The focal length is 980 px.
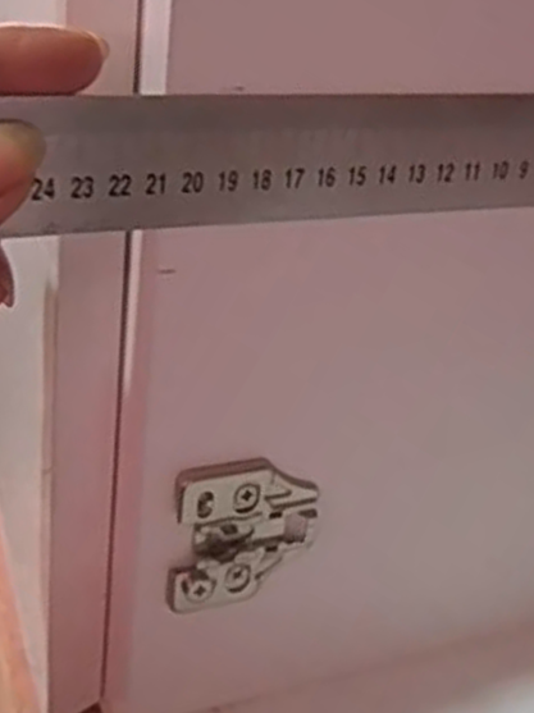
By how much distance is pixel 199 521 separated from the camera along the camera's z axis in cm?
31.3

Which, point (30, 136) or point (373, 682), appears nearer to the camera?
point (30, 136)

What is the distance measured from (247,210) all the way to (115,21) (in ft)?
0.204

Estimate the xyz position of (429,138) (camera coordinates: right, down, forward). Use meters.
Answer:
(0.047, -0.064, 0.279)

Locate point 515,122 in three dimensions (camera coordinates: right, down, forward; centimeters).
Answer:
(7.5, -7.1, 28.8)

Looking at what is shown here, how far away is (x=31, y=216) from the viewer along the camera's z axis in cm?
24.3

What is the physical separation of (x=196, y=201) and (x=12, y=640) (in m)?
0.248

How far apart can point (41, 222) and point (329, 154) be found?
0.081 metres

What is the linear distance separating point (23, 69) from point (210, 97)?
48 mm

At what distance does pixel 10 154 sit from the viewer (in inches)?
8.79

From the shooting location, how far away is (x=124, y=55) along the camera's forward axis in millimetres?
256

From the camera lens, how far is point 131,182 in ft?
0.817

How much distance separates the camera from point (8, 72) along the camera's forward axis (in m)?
0.223

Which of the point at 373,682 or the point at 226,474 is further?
the point at 373,682

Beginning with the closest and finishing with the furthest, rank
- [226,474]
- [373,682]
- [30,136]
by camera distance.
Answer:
1. [30,136]
2. [226,474]
3. [373,682]

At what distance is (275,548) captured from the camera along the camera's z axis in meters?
0.333

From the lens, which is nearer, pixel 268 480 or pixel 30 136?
pixel 30 136

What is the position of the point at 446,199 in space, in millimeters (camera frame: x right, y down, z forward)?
(55, -48, 294)

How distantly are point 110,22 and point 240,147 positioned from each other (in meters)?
0.048

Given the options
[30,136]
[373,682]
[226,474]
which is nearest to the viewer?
[30,136]

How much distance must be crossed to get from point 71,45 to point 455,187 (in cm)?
12.5

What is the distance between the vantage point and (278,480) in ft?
1.051

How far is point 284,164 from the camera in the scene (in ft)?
0.867
